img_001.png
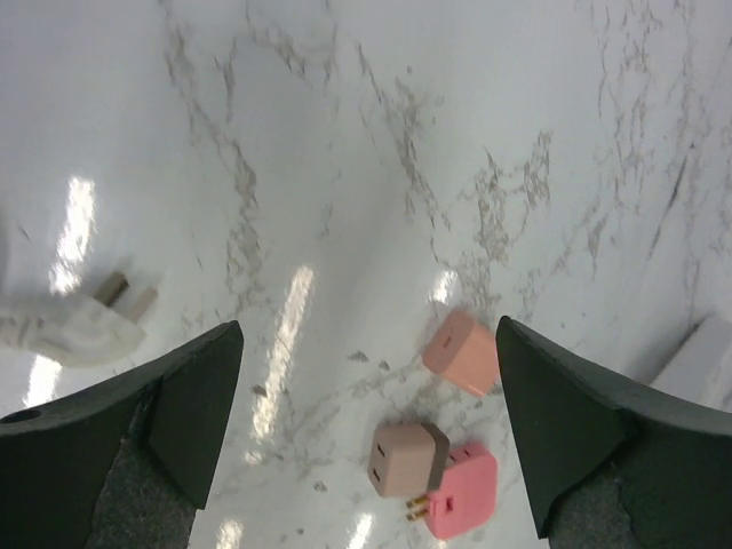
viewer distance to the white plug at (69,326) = 18.3 cm
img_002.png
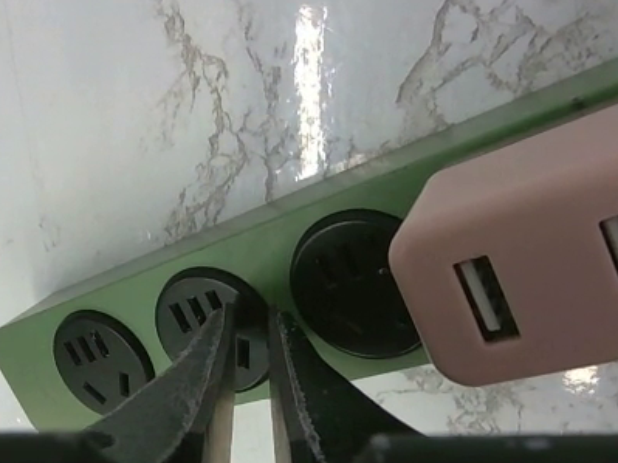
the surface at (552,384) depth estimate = 16.4 cm
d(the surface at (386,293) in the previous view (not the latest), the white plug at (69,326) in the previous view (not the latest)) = 16.3 cm
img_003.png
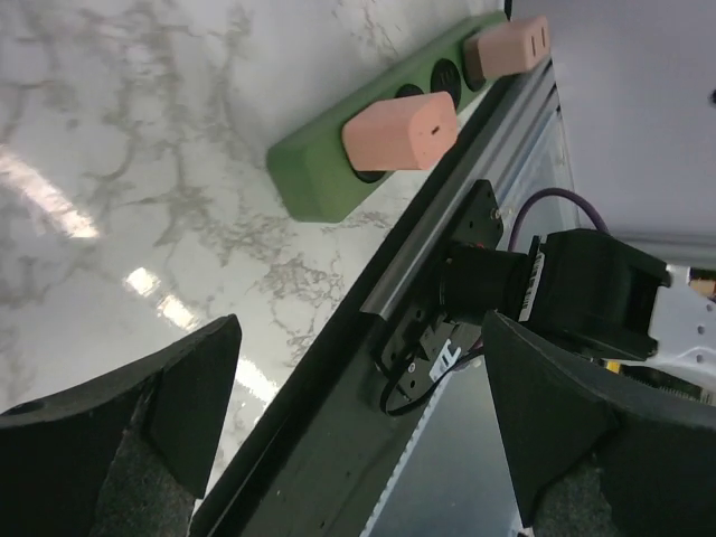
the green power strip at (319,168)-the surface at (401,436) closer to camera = the green power strip at (319,168)
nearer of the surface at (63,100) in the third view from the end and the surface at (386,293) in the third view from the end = the surface at (63,100) in the third view from the end
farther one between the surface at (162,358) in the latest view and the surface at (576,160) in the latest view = the surface at (576,160) in the latest view
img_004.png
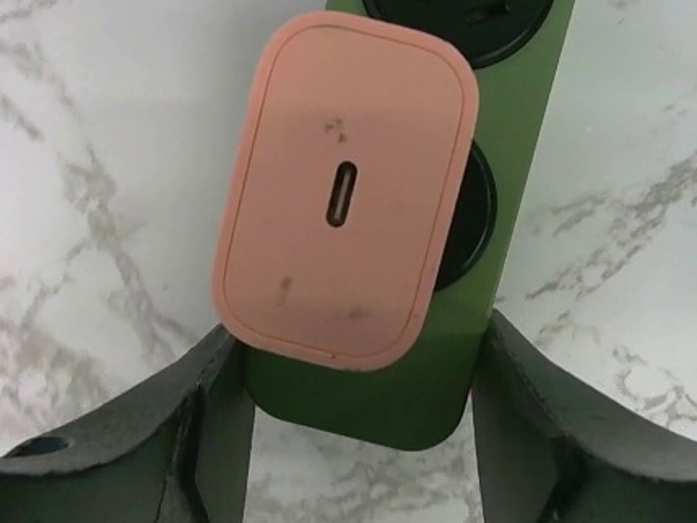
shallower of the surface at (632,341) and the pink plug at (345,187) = the pink plug at (345,187)
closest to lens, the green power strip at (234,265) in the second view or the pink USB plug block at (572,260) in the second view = the pink USB plug block
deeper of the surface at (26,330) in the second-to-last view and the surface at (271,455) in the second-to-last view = the surface at (271,455) in the second-to-last view
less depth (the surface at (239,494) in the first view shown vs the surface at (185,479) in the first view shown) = the surface at (185,479) in the first view shown
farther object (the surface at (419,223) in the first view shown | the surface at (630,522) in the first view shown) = the surface at (419,223) in the first view shown
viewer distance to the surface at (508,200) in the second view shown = 7.9 cm
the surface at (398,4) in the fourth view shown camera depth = 11.3 cm
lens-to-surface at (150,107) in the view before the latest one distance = 18.2 cm
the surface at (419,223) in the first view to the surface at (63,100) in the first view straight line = 18.6 cm
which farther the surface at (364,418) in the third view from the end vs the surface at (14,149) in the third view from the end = the surface at (14,149) in the third view from the end
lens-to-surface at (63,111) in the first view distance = 18.8 cm
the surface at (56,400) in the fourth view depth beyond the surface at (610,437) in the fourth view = 9.2 cm
